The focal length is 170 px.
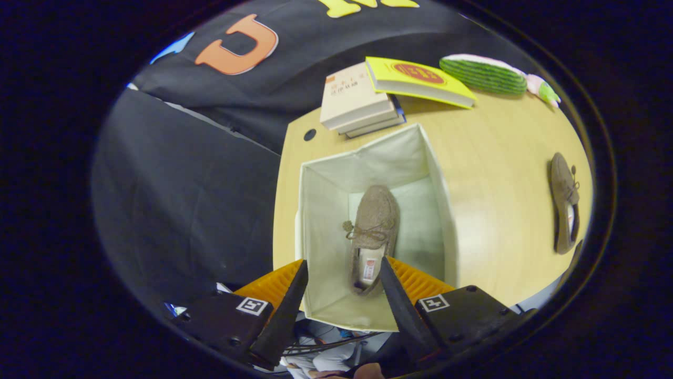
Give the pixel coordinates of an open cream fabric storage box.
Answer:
[320, 210]

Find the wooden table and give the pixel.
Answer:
[493, 199]

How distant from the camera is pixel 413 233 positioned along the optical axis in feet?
0.940

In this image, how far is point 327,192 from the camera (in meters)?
0.308

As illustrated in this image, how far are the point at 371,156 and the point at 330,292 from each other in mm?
264

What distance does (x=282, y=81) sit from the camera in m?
0.480

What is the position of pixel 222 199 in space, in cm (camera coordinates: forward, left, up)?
(69.2, 59.2, -4.8)

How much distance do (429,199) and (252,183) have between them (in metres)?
0.858

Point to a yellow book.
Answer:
[417,78]

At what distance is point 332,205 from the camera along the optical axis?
1.018ft

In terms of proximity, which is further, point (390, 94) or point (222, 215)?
point (222, 215)

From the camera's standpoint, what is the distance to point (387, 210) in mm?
295

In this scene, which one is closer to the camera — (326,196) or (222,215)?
(326,196)

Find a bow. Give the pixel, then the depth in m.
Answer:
(373, 235), 0.291 m

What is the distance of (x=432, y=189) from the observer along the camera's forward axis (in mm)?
294

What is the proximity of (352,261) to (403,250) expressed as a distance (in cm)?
10.0

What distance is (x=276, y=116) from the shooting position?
0.664 m

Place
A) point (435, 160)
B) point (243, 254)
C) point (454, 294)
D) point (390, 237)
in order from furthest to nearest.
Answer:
point (243, 254), point (390, 237), point (435, 160), point (454, 294)

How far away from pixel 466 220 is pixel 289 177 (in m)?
0.518

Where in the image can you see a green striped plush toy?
(486, 73)

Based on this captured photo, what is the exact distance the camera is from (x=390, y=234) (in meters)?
0.282

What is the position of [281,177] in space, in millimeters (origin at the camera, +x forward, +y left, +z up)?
(572, 211, 57)
